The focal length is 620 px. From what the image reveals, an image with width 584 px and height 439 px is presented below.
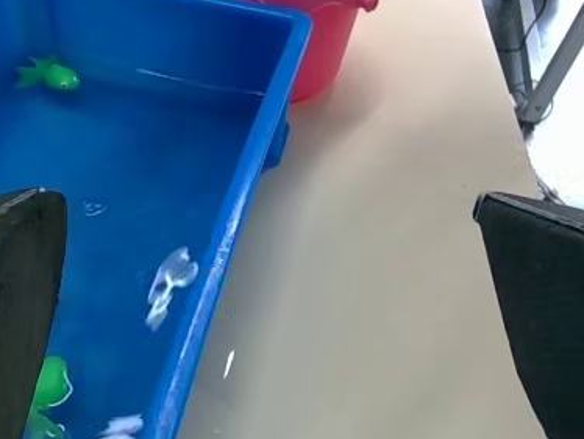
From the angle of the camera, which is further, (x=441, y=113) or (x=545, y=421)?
(x=441, y=113)

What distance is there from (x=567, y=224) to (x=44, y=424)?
21.9cm

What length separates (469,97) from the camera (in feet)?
1.509

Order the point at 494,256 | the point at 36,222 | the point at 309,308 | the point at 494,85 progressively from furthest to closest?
the point at 494,85, the point at 309,308, the point at 494,256, the point at 36,222

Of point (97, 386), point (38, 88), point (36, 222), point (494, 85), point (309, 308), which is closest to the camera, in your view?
point (36, 222)

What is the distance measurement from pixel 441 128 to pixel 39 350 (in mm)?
381

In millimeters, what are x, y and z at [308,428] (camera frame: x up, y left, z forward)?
(-92, -7, 268)

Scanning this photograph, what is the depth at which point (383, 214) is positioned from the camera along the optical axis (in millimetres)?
365

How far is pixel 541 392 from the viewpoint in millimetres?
85

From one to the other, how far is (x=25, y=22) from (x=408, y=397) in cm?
31.1

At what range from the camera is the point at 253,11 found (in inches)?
13.72

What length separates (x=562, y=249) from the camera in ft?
0.261

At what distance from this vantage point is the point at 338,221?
0.355 metres

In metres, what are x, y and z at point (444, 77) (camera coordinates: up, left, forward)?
(0.106, -0.112, 0.474)

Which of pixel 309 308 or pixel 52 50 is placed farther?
pixel 52 50

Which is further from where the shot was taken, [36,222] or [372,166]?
[372,166]

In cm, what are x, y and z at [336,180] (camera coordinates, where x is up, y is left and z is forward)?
(2.3, -2.6, 37.9)

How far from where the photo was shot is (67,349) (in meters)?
0.260

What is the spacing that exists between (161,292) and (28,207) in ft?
0.714

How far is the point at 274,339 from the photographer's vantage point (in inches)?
11.58

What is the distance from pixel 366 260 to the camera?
0.339 metres

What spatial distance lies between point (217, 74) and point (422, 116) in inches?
5.86

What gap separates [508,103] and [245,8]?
0.215m
